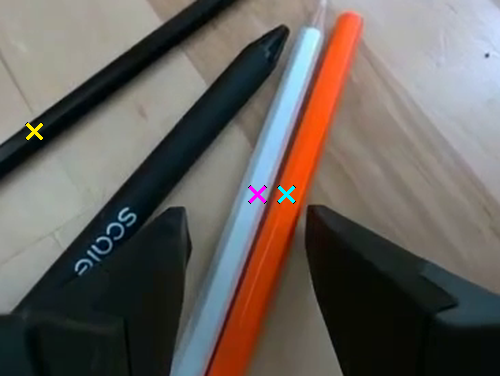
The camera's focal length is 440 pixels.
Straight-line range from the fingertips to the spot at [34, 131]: 5 cm.
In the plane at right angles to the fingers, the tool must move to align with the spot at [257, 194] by 0 cm right and 1 cm up.
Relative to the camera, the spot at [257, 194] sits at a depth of 10 cm.
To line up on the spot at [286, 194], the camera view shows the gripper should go up.
